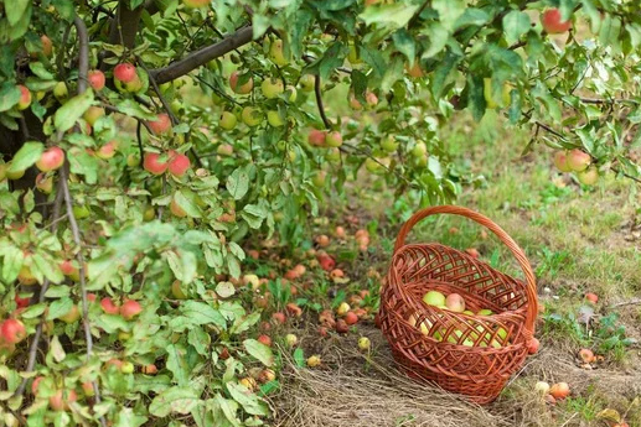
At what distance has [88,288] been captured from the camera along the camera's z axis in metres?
1.74

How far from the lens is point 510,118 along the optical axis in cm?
194

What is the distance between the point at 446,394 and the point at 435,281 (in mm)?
482

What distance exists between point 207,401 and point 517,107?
41.3 inches

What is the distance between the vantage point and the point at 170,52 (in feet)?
7.84

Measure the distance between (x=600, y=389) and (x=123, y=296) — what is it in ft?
4.98

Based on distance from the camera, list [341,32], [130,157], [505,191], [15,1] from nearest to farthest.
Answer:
[15,1]
[341,32]
[130,157]
[505,191]

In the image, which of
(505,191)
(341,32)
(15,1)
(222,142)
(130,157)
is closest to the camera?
(15,1)

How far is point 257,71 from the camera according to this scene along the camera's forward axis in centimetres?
260

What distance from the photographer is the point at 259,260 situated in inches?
133

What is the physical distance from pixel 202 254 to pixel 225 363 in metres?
0.45

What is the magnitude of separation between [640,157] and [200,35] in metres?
2.48

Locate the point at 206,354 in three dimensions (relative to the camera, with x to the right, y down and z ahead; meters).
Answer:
(-0.31, 0.38, 2.19)

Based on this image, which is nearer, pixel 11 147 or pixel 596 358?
pixel 11 147

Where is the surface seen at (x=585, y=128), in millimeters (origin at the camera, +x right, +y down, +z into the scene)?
(743, -240, 2271)

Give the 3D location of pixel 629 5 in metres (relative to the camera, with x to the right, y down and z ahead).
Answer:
(0.70, -0.47, 1.83)

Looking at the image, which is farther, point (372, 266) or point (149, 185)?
point (372, 266)

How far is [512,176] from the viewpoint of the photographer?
405cm

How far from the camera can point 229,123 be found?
266cm

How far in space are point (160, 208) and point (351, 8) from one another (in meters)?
0.70

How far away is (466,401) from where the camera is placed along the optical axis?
96.3 inches

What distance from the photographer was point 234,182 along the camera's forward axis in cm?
243

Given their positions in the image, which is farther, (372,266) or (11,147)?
(372,266)
